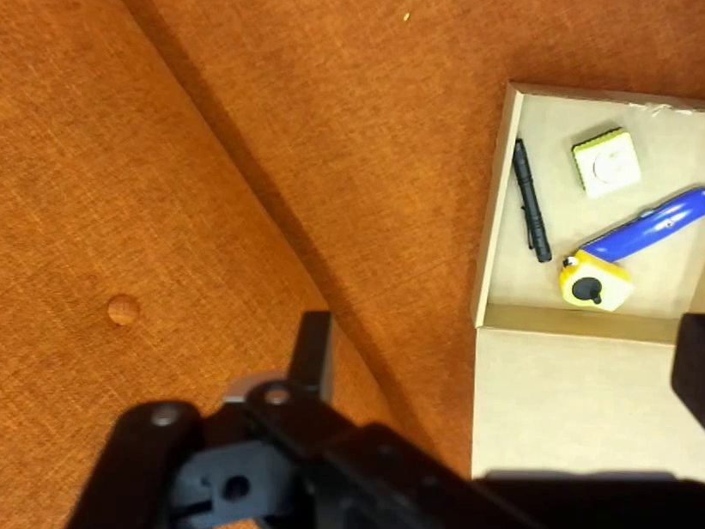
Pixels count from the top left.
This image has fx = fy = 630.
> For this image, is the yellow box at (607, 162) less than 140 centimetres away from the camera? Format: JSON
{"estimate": true}
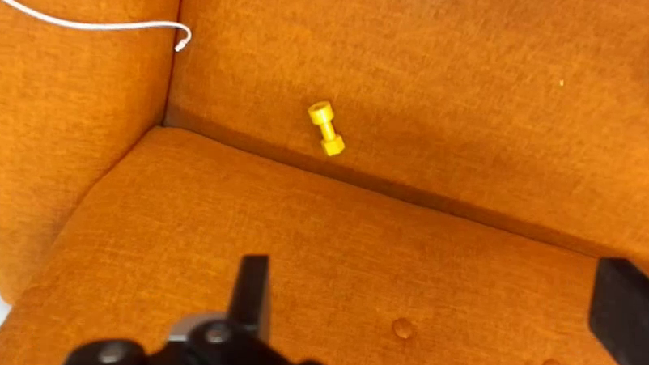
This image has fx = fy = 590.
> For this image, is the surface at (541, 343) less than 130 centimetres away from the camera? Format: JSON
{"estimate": true}
